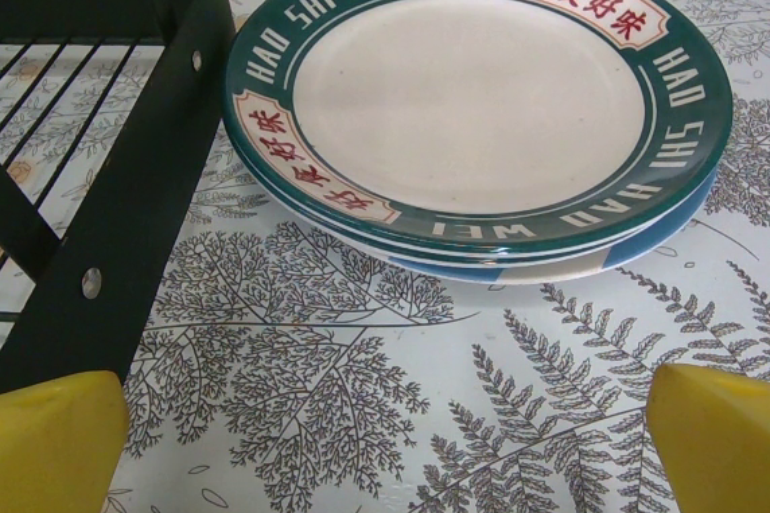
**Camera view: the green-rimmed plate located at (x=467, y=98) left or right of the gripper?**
Should be right.

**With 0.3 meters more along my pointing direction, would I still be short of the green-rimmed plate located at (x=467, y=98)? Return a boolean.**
false

